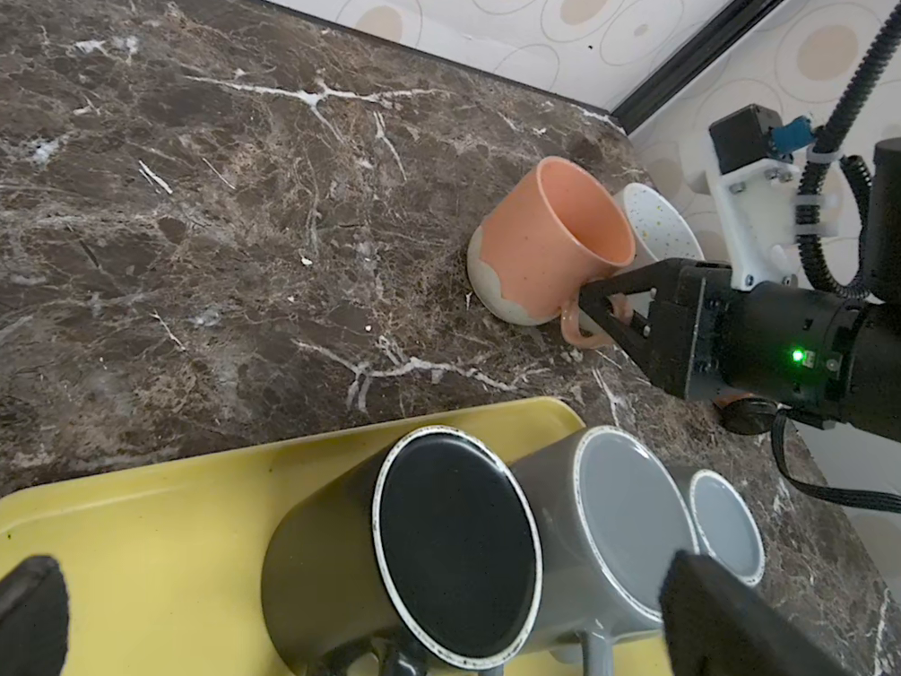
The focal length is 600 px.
If this image had been mistakenly mirrored left-to-right, on which side of the black mug at (402, 570) would the orange mug at (550, 241) appear, right or left?
Left
If this image were shown on a transparent display and viewed from its front, is the orange mug at (550, 241) to the right or left of the black mug at (402, 570)?
Right
